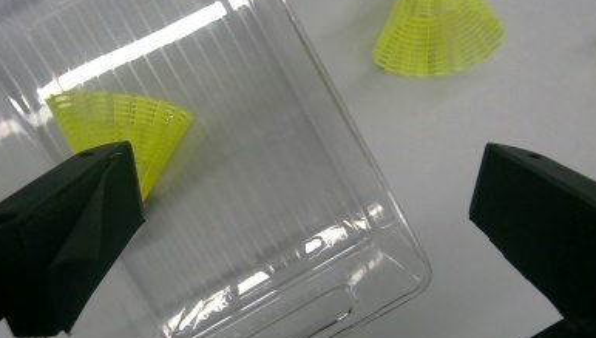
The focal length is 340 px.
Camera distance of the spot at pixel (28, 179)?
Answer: Around 19.8 cm.
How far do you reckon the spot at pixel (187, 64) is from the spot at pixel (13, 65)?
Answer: Around 10.0 cm.
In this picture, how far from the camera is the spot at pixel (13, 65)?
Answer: Around 19.2 cm.
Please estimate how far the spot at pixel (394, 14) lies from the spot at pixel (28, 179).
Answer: Around 24.0 cm.
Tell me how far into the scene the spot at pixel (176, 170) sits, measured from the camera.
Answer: Around 20.6 cm.
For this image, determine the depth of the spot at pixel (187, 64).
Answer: Around 20.2 cm.
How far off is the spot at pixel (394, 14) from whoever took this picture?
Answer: Around 20.0 cm.
